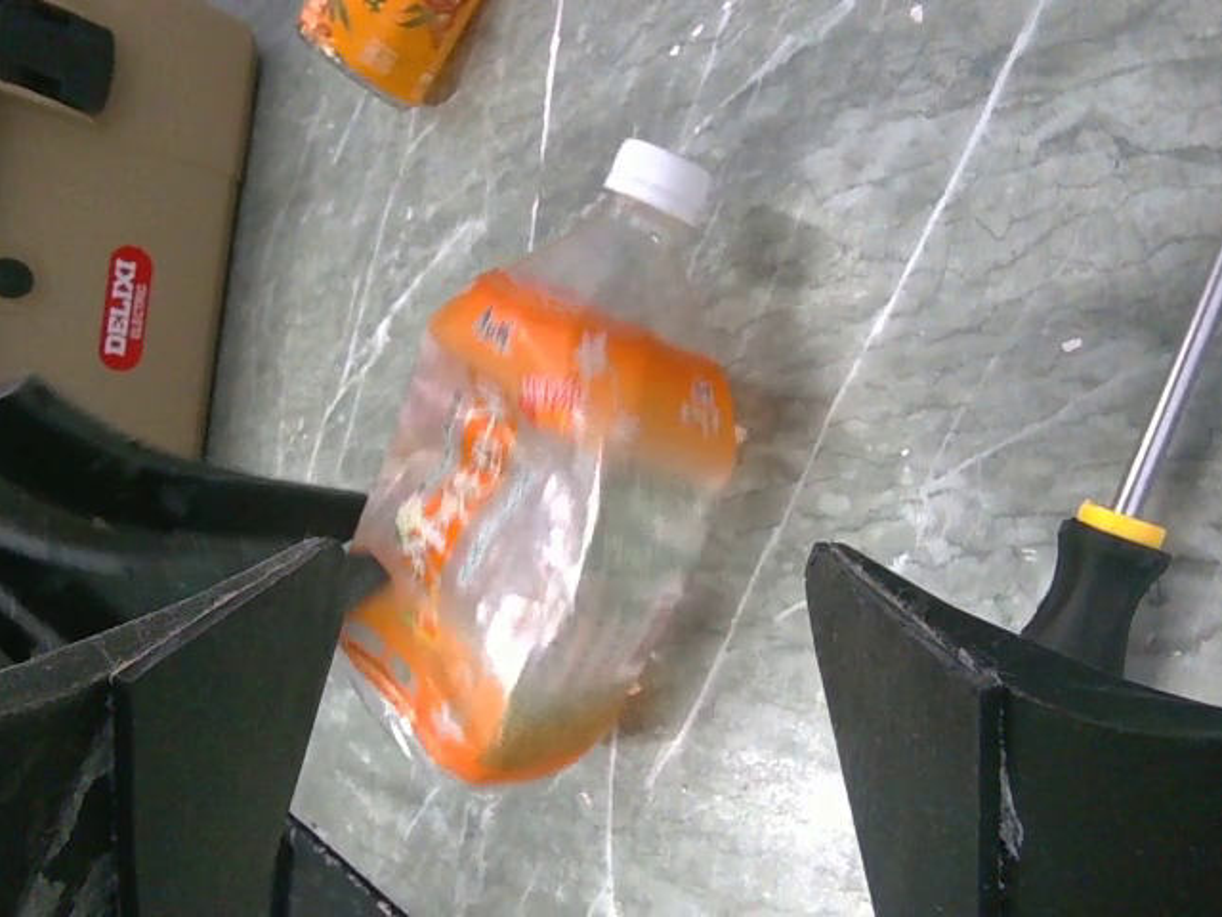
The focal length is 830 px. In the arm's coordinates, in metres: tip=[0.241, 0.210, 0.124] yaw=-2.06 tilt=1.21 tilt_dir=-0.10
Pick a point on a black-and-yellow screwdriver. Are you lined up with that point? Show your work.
Black-and-yellow screwdriver: at (1114, 558)
Going straight down, the gripper lands at: (883, 572)
Offset right in the picture ≈ 0.062 m
Offset up in the picture ≈ 0.001 m
Picture right, in the arm's axes = (cos(yaw), sin(yaw)) = (cos(-2.06), sin(-2.06)) = (-0.470, -0.883)
Picture up, in the arm's axes = (-sin(yaw), cos(yaw)) = (0.883, -0.470)
Move = offset right × picture right + offset up × picture up = 0.062 × (-0.470, -0.883) + 0.001 × (0.883, -0.470) = (-0.028, -0.055) m
New position = tip + move = (0.241, 0.210) + (-0.028, -0.055) = (0.213, 0.155) m
Length of the move = √((-0.028)² + (-0.055)²) = 0.062 m
Lined up (within 0.02 m)? 0.062 ≥ 0.02, so no
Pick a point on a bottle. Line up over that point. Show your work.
Bottle: at (556, 469)
Going straight down, the gripper lands at: (883, 572)
Offset right in the picture ≈ -0.057 m
Offset up in the picture ≈ 0.028 m
Picture right, in the arm's axes = (cos(yaw), sin(yaw)) = (cos(-2.06), sin(-2.06)) = (-0.470, -0.883)
Picture up, in the arm's axes = (-sin(yaw), cos(yaw)) = (0.883, -0.470)
Move = offset right × picture right + offset up × picture up = -0.057 × (-0.470, -0.883) + 0.028 × (0.883, -0.470) = (0.052, 0.037) m
New position = tip + move = (0.241, 0.210) + (0.052, 0.037) = (0.293, 0.247) m
Length of the move = √(0.052² + 0.037²) = 0.064 m
Lined up before moving (within 0.02 m)? 0.064 ≥ 0.02, so no
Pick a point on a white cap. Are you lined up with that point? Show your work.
White cap: at (652, 176)
Going straight down, the gripper lands at: (883, 572)
Offset right in the picture ≈ -0.037 m
Offset up in the picture ≈ 0.113 m
Picture right, in the arm's axes = (cos(yaw), sin(yaw)) = (cos(-2.06), sin(-2.06)) = (-0.470, -0.883)
Picture up, in the arm's axes = (-sin(yaw), cos(yaw)) = (0.883, -0.470)
Move = offset right × picture right + offset up × picture up = -0.037 × (-0.470, -0.883) + 0.113 × (0.883, -0.470) = (0.117, -0.020) m
New position = tip + move = (0.241, 0.210) + (0.117, -0.020) = (0.358, 0.190) m
Length of the move = √(0.117² + (-0.020)²) = 0.119 m
Lined up (within 0.02 m)? 0.119 ≥ 0.02, so no
